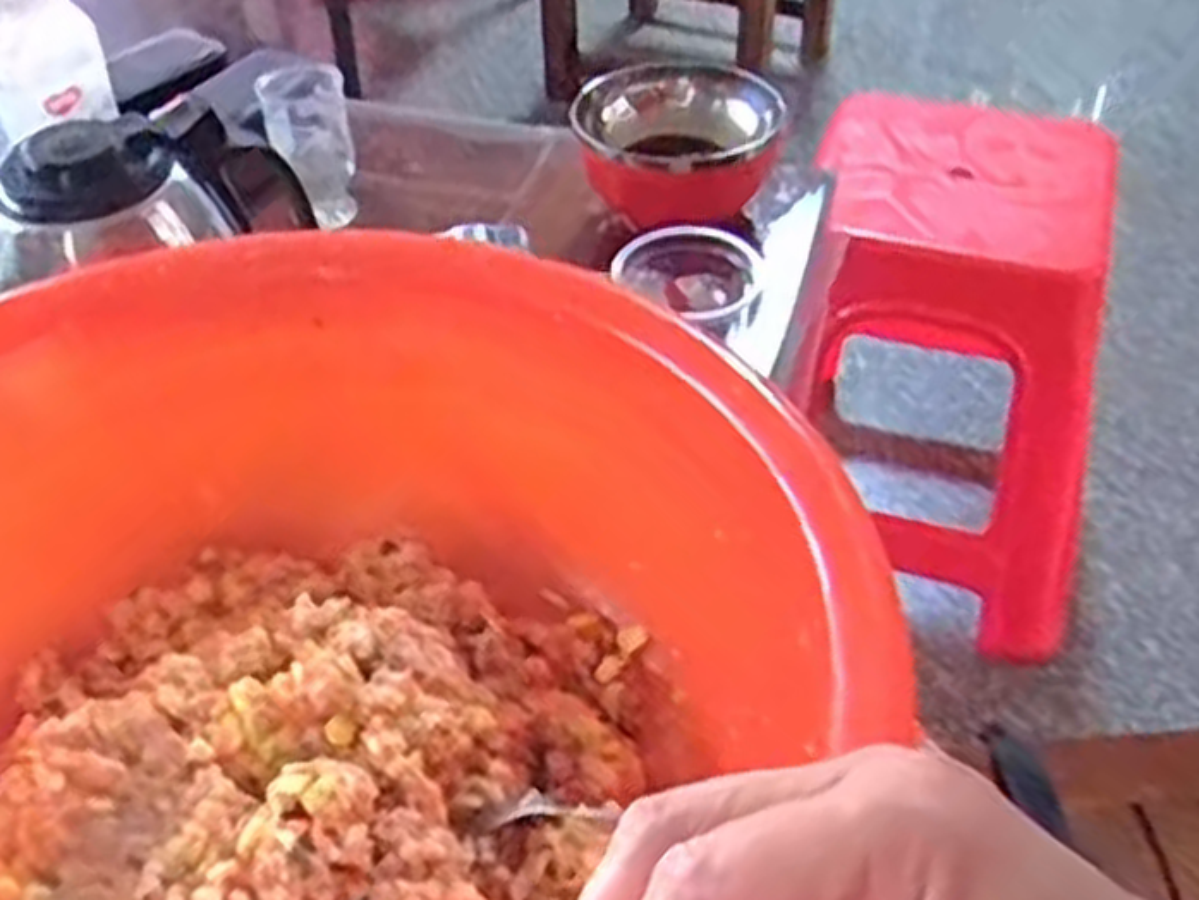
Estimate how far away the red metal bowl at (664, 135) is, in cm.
75.9
